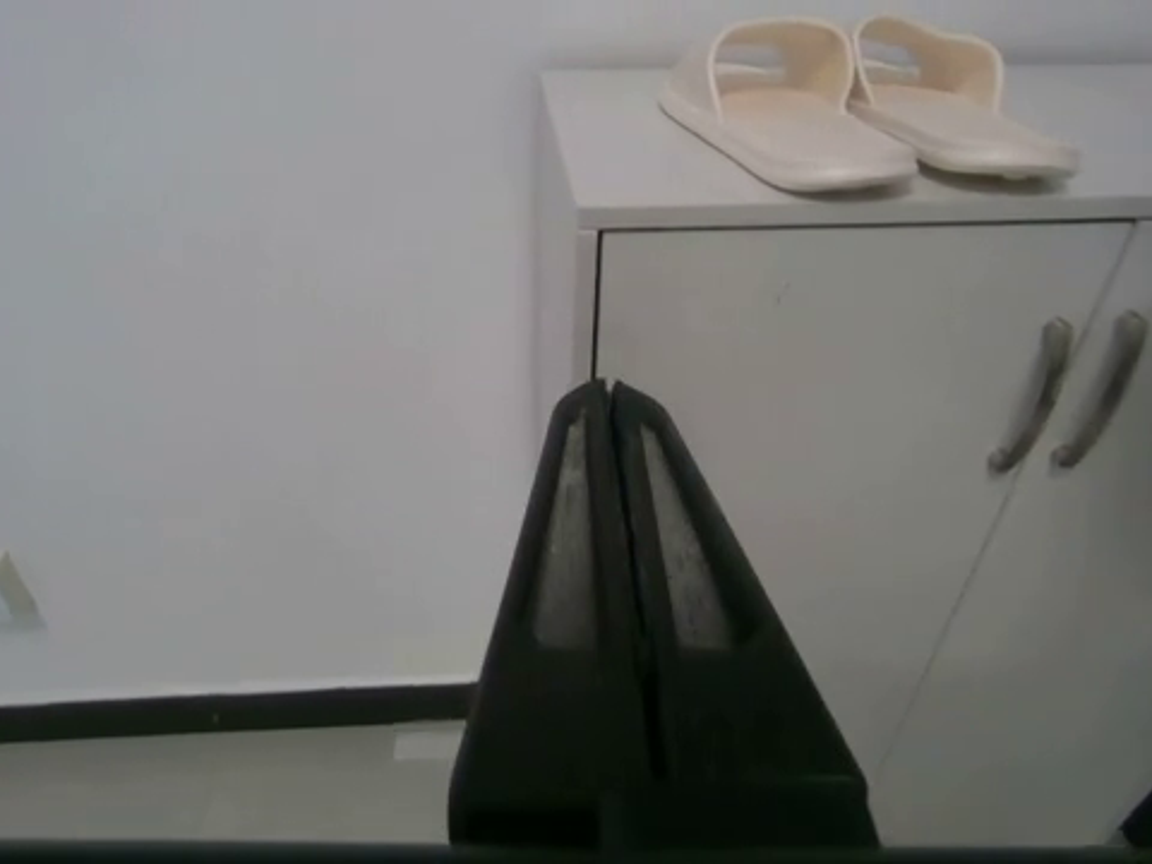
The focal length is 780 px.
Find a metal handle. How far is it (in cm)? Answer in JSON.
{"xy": [1131, 327], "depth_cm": 41.3}
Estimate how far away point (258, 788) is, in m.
0.973
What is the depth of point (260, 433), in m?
0.771
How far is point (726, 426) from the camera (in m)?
0.431
